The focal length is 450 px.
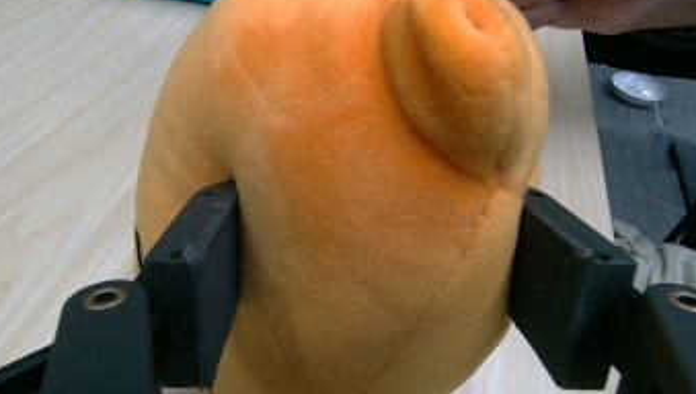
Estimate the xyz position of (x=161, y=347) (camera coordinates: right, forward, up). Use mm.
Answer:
(-27, 65, -22)

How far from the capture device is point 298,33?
0.078m

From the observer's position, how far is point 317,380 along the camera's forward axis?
3.27 inches

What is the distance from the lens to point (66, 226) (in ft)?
0.624

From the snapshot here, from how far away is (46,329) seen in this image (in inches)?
6.26

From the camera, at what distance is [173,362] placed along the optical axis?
0.068 meters

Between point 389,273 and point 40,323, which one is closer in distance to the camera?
point 389,273

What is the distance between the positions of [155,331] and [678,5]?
27.6cm

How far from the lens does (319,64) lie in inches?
3.02

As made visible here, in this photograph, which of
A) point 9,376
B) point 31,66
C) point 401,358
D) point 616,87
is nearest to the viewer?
point 9,376

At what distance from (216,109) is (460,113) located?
0.147 ft

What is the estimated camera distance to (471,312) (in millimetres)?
84

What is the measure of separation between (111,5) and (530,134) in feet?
1.190

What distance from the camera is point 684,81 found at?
1531 mm

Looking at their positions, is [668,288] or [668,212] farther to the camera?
[668,212]

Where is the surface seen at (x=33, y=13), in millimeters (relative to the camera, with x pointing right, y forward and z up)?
(-237, 318, 139)

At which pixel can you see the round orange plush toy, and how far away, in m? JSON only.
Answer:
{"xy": [354, 191], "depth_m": 0.076}
